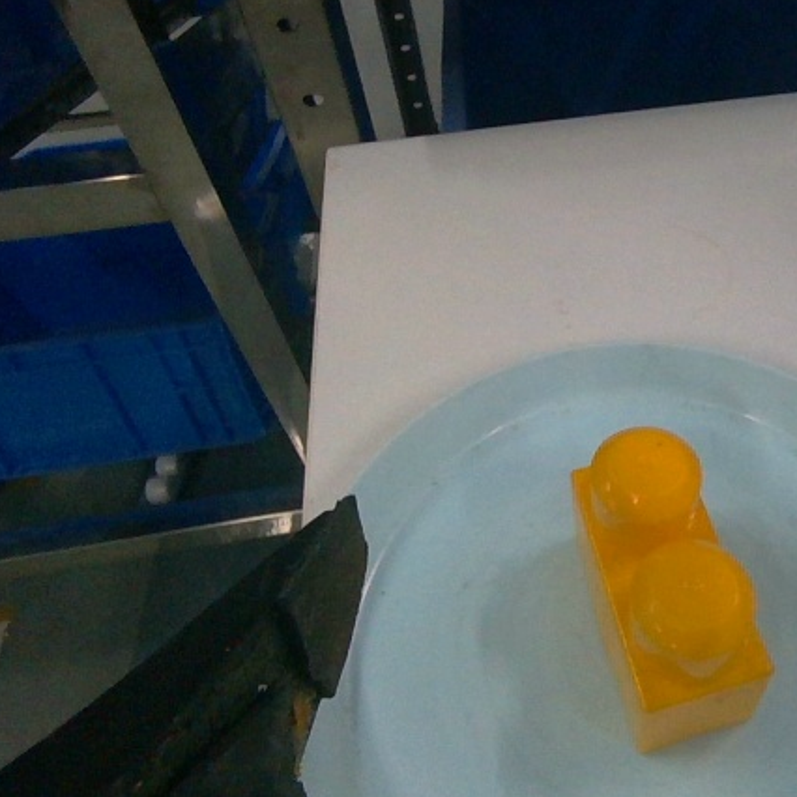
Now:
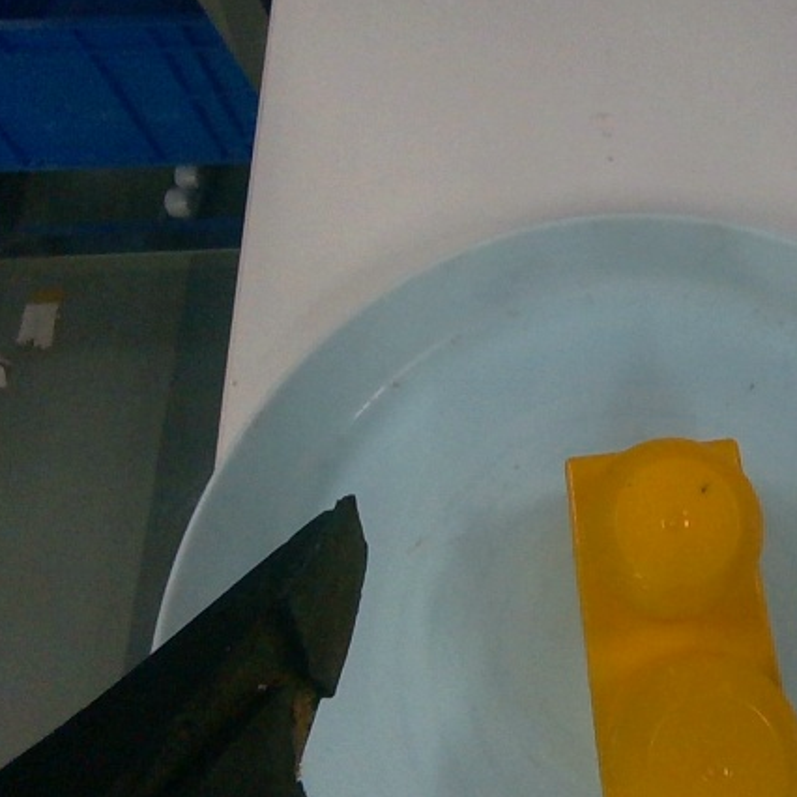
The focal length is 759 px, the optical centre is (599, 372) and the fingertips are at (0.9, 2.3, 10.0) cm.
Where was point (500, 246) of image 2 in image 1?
[504, 375]
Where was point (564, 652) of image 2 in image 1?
[585, 645]
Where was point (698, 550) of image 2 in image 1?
[663, 477]
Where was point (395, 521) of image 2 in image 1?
[445, 574]
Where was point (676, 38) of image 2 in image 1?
[606, 252]
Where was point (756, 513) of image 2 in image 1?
[699, 461]
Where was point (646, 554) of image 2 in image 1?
[629, 484]
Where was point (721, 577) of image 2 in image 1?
[680, 491]
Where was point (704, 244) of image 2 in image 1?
[641, 359]
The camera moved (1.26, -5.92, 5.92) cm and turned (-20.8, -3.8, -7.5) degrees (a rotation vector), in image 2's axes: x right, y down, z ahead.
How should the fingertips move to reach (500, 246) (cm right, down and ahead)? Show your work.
In image 1: (504, 375)
Lens distortion: small
Corrected for the turn = (504, 375) rotated by (20.8, 3.8, 7.5) degrees = (570, 78)
Parallax in y = 78 − 246 = -168 px
Pixels from centre = 78 − 372 = -294 px
Depth = (focal length × move down − pixels from centre × move ahead) / parallax = (759 × (-5.92) − (-294) × 5.92) / (-168) = (-4493.28 − (-1740.48)) / (-168) = -2752.8 / (-168) = 16.4 cm
Right of the camera = (x − centre x) × depth / focal length = (500 − 599) × 16.4 / 759 = -2.1 cm
Down from the camera = (y − centre y) × depth / focal length = (246 − 372) × 16.4 / 759 = -2.7 cm
Offset = (right, down, depth) − fingertips = (-2.1, -2.7, 16.4) − (0.9, 2.3, 10.0) = (-3.0, -5.0, 6.4) cm
Between the fingers? no
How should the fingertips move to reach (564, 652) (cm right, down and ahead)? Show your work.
In image 1: (585, 645)
Lens distortion: small
Corrected for the turn = (585, 645) rotated by (20.8, 3.8, 7.5) degrees = (619, 359)
Parallax in y = 359 − 652 = -293 px
Pixels from centre = 359 − 372 = -13 px
Depth = (focal length × move down − pixels from centre × move ahead) / parallax = (759 × (-5.92) − (-13) × 5.92) / (-293) = (-4493.28 − (-76.96)) / (-293) = -4416.32 / (-293) = 15.1 cm
Right of the camera = (x − centre x) × depth / focal length = (564 − 599) × 15.1 / 759 = -0.7 cm
Down from the camera = (y − centre y) × depth / focal length = (652 − 372) × 15.1 / 759 = 5.6 cm
Offset = (right, down, depth) − fingertips = (-0.7, 5.6, 15.1) − (0.9, 2.3, 10.0) = (-1.6, 3.3, 5.1) cm
Between the fingers? no
